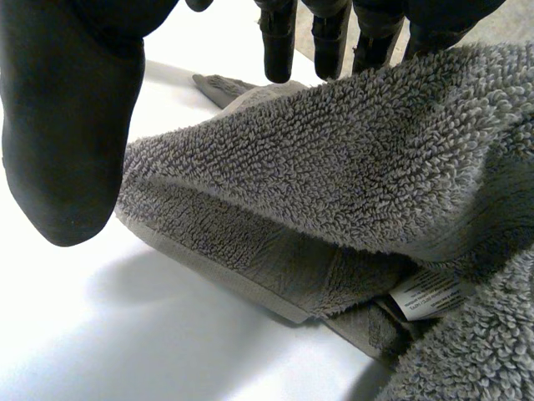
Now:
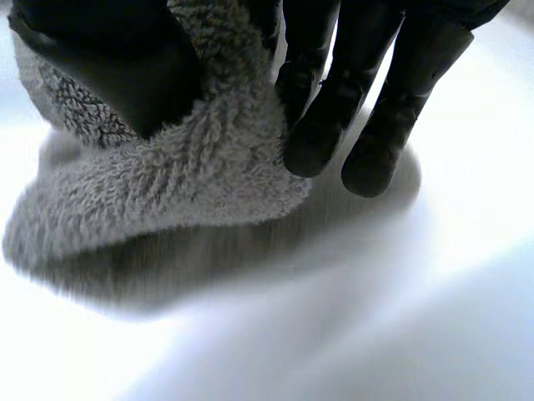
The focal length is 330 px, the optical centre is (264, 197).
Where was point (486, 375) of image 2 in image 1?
out of view
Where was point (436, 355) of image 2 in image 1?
out of view
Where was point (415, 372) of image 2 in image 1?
out of view
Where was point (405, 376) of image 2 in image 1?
out of view
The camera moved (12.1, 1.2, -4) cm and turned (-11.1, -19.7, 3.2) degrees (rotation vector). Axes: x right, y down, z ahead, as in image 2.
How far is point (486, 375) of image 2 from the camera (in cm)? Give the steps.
Same point in image 1: out of view, so can't triangulate
Depth by eye ≈ 21.3 cm
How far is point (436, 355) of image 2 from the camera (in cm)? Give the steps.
Same point in image 1: out of view, so can't triangulate
Depth by eye ≈ 21.8 cm
